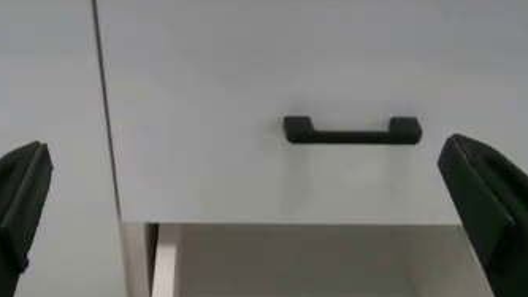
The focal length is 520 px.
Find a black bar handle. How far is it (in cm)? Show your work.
Pixel: (354, 132)
Edges: (284, 131), (422, 131)
Span in pixels = 422 - 284 = 138 px
True span ≈ 10.3 cm
Depth = focal length * true span / span in pixels = 520 * 10.3 / 138 = 38.8 cm
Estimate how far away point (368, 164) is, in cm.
42.0
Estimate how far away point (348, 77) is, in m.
0.37
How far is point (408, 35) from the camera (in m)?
0.35
